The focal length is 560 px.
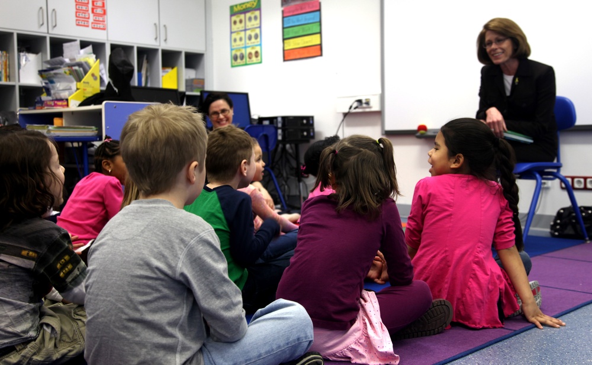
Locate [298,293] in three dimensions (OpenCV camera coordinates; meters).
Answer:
(0.01, 0.30, 1.50)

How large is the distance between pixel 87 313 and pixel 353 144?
85 centimetres

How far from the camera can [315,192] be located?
2018 millimetres

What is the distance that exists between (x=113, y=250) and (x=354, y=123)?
425 centimetres

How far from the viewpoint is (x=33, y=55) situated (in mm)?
5008

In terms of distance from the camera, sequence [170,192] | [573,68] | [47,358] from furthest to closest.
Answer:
[573,68] → [47,358] → [170,192]

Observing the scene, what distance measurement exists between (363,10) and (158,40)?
2235mm

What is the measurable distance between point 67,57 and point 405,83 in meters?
2.92

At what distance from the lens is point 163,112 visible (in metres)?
1.12

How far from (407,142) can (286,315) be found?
3.64m

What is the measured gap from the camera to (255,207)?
2178mm

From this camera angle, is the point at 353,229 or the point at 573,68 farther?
the point at 573,68

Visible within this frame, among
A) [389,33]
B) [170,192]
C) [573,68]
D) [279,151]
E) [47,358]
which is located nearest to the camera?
[170,192]

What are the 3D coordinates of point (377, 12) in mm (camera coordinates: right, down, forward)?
(718, -1487, 4871)

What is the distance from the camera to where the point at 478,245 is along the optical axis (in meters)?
1.81

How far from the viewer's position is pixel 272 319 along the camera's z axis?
1.27 metres

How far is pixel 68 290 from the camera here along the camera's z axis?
133 cm

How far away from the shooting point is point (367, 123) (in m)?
5.04

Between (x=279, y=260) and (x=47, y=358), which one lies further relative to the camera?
(x=279, y=260)

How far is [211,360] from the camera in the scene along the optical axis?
3.71ft

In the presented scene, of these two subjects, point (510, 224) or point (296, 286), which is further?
point (510, 224)

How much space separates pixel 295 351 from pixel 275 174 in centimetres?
453

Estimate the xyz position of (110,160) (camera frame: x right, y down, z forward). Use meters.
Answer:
(-0.78, -0.09, 2.34)
